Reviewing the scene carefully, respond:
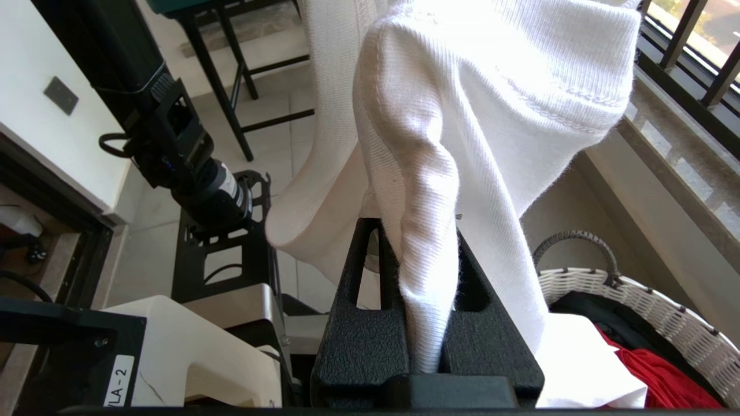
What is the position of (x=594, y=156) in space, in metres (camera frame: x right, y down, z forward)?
(0.583, -0.136, 0.979)

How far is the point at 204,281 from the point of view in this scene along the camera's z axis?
0.558 m

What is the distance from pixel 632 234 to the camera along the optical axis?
0.904m

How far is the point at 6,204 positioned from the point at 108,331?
4.741 ft

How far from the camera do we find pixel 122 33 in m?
0.351

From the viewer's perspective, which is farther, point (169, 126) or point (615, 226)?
point (615, 226)

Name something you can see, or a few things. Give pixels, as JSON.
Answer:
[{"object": "shirt", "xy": [491, 86]}]

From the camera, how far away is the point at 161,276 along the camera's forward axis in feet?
4.118

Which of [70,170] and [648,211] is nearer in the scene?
[648,211]

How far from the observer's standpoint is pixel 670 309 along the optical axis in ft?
1.641

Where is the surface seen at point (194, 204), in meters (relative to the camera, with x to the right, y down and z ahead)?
(-0.256, -0.004, 0.534)

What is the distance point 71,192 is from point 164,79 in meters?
1.202

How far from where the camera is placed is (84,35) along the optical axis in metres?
0.331

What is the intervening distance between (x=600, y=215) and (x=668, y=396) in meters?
0.624

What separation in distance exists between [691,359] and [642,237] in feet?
1.453

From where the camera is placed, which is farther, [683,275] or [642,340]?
[683,275]

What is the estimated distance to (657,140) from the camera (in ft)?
2.424

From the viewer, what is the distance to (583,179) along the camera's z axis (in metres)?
1.053
